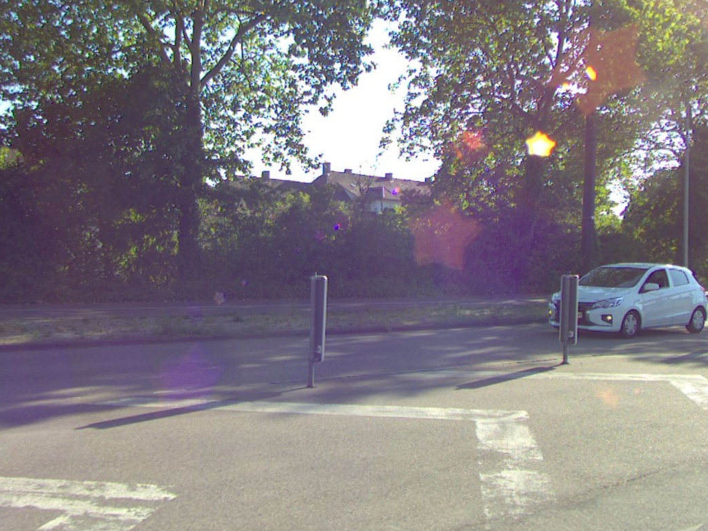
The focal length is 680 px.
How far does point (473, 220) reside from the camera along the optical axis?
2468cm

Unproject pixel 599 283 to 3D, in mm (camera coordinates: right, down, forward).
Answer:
(5047, 364, 14889)

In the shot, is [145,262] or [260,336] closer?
[260,336]

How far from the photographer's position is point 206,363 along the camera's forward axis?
9423mm

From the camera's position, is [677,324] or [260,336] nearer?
[260,336]

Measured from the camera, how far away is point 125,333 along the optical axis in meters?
11.8

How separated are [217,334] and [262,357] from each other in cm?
281

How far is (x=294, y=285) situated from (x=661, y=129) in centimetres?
2222

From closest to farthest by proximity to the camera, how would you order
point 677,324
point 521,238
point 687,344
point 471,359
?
point 471,359 → point 687,344 → point 677,324 → point 521,238

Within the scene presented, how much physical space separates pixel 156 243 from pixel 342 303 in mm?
5984

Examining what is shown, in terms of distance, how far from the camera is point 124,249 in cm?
1850

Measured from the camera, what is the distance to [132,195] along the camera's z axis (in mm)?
17592

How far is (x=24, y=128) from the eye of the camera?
1750cm

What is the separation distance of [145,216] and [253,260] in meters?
3.71

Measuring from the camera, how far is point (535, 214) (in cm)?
2597

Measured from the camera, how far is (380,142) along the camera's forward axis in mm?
24794

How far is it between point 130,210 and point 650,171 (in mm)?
27536

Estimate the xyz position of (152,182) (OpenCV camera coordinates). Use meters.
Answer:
(-5.44, -2.16, 17.80)

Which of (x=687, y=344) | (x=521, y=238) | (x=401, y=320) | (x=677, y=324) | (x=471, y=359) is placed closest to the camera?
(x=471, y=359)

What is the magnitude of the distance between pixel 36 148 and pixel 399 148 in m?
14.6

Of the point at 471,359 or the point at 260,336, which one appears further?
the point at 260,336

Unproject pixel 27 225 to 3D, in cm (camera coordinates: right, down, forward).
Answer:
(-902, -108, 1781)

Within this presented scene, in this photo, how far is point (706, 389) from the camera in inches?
331
